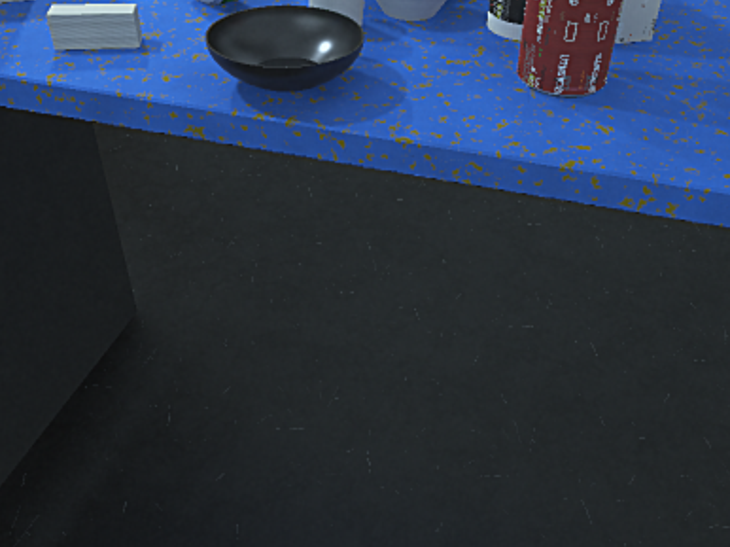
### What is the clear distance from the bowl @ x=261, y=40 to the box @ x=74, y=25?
7.8cm.

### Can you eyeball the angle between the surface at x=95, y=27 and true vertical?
0°.

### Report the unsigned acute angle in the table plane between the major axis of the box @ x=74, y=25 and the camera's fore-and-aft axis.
83°.

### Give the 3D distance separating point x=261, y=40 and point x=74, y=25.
15.2cm.

